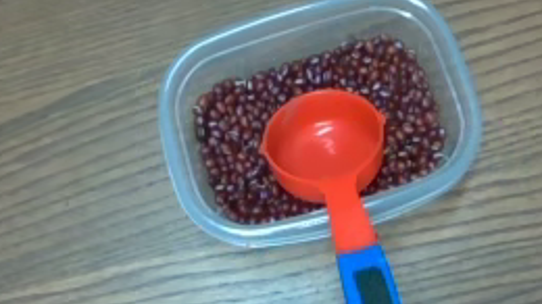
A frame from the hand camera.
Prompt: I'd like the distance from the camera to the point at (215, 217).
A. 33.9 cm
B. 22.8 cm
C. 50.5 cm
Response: A

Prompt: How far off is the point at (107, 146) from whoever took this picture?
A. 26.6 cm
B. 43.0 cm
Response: B

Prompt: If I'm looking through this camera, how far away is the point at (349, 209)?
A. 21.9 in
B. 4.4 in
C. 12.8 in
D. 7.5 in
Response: C

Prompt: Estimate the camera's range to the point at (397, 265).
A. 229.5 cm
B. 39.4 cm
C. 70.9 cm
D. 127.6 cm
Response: B

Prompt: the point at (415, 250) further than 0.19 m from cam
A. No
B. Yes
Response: B

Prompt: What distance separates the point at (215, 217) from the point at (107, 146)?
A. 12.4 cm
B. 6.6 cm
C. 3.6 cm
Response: A

